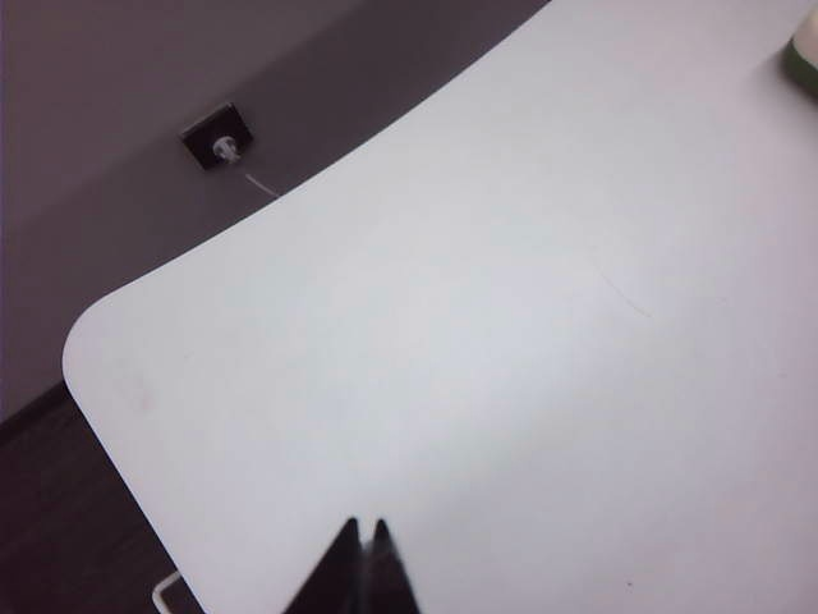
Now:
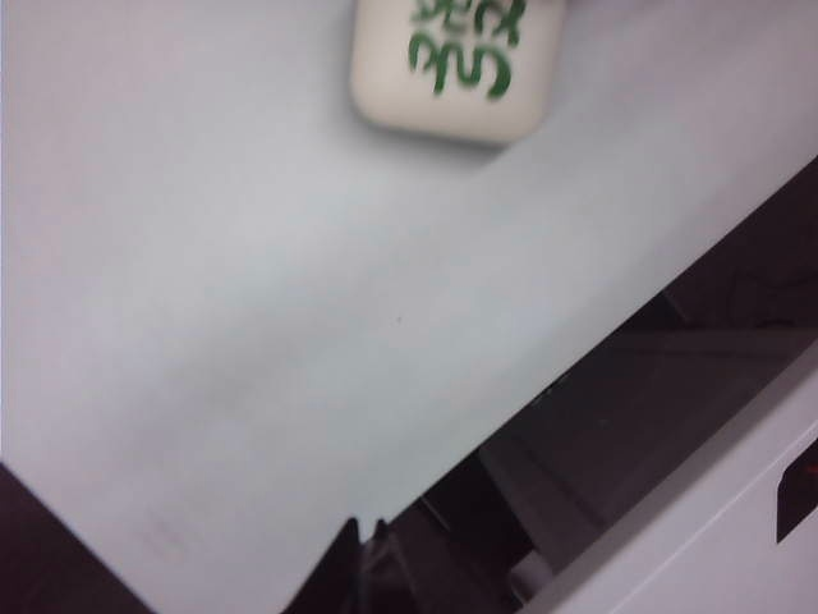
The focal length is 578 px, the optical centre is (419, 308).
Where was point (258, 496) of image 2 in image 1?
out of view
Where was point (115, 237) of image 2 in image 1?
[373, 501]
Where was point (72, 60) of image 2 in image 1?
[347, 361]
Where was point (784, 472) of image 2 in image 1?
out of view
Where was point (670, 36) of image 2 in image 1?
out of view
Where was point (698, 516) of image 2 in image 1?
out of view
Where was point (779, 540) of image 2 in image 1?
out of view
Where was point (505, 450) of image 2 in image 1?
out of view
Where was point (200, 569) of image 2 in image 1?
out of view
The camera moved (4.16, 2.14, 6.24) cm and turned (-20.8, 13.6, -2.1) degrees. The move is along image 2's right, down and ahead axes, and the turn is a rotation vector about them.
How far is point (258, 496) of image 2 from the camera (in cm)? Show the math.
Same point in image 1: out of view, so can't triangulate
Depth by eye ≈ 33.5 cm
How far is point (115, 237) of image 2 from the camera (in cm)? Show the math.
Same point in image 1: (373, 501)
Lens distortion: small
Without the rotation = (373, 501) rotated by (20.8, -13.6, 2.1) degrees = (231, 283)
Parallax in x = 231 - 115 = 116 px
Pixels from centre = 231 - 419 = -188 px
Depth = (focal length × move right - pixels from centre × move ahead) / parallax = (578 × 4.16 - (-188) × 6.24) / 116 = (2404.48 - (-1173.12)) / 116 = 3577.6 / 116 = 30.8 cm
